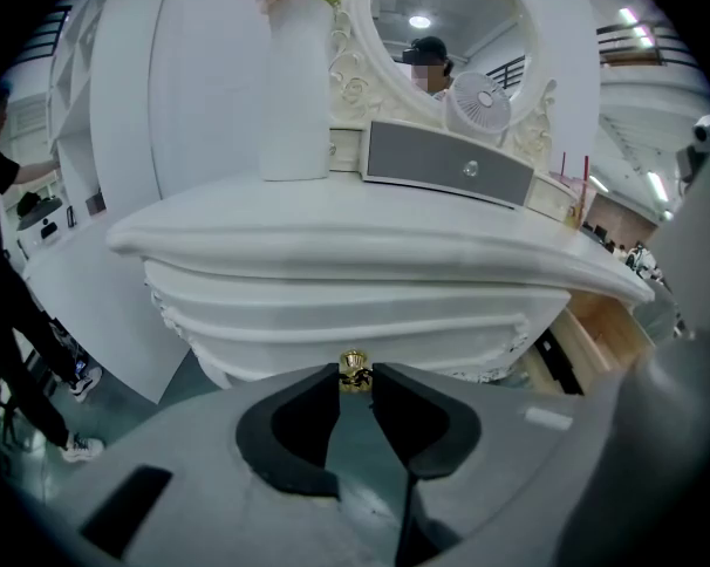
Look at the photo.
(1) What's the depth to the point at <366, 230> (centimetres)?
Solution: 8.2 centimetres
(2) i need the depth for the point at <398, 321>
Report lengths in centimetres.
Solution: 10.9 centimetres
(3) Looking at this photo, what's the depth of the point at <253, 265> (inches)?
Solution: 3.2 inches
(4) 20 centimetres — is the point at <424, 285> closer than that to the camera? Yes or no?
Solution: yes
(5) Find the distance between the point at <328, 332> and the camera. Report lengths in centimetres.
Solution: 11.1 centimetres
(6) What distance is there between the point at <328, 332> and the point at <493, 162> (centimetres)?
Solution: 26.4 centimetres
